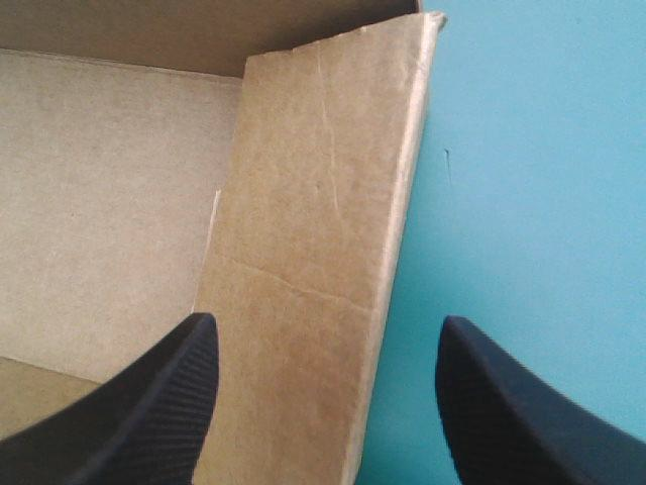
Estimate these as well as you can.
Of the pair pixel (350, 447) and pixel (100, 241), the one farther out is pixel (100, 241).
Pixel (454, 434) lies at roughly 10.8 cm from the camera.
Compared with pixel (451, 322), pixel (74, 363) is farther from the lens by 16.4 cm.
